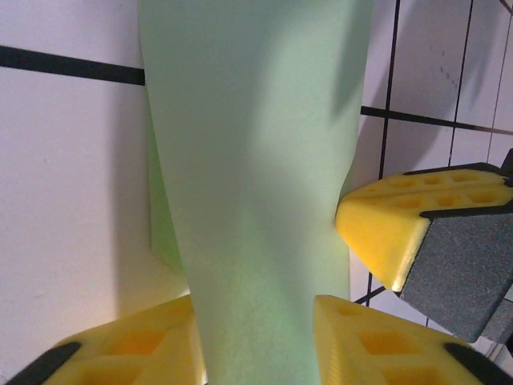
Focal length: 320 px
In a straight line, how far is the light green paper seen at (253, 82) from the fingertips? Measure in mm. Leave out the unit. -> 71
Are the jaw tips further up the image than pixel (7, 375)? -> yes
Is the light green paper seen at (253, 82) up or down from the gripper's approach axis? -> up
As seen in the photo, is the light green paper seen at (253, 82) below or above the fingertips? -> above
